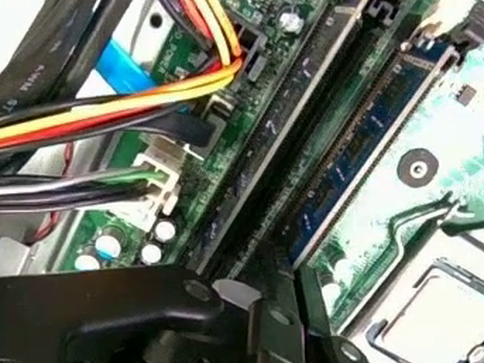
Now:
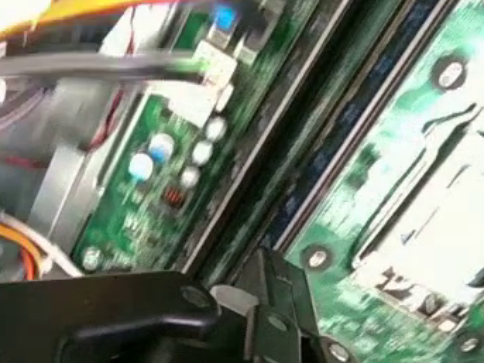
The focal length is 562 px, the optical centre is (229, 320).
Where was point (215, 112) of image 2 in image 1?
[162, 215]
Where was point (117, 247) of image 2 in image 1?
hidden
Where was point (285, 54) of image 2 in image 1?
[240, 148]
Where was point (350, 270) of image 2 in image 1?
hidden
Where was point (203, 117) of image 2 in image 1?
[150, 221]
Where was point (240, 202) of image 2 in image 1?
hidden
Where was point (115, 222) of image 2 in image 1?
hidden
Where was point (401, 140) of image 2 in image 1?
[368, 234]
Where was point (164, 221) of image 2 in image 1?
hidden
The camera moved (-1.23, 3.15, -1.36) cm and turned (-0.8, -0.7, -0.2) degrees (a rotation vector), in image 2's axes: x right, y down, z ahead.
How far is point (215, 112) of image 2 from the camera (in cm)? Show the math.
Match in image 1: (162, 215)
Lens distortion: small
With the camera's turn undone = (162, 215) rotated by (0.8, 0.7, 0.2) degrees = (169, 207)
Shift in y = 207 - 112 = 95 px
Pixels from centre = 207 - 320 = -113 px
Depth = (focal length · move down - pixels from centre · move ahead) / shift = (562 · 3.15 - (-113) · (-1.36)) / 95 = (1770.3 - 153.68) / 95 = 1616.62 / 95 = 17.0 cm
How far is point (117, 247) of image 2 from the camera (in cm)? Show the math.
Match in image 1: hidden, so can't triangulate
Depth ≈ 21.1 cm
